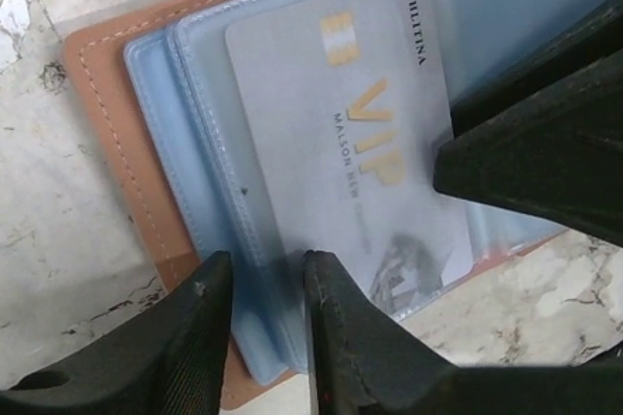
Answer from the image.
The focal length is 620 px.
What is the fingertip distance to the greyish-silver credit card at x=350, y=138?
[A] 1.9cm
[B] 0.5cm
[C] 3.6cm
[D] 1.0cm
C
